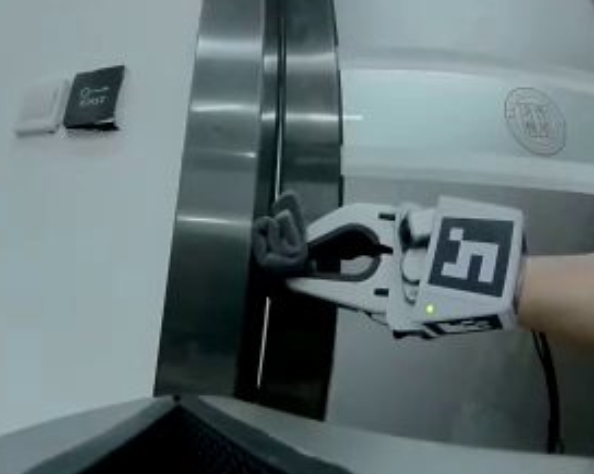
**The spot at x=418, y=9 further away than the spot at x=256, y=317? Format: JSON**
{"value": true}

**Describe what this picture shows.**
A person's arm extends a white gripper with a black-and-white marker on it, holding a folded grey cloth against a shiny metal door frame beside a glass panel, with a white wall on the left.

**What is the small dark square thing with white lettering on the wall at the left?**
It is an exit button sign with a key symbol on it.

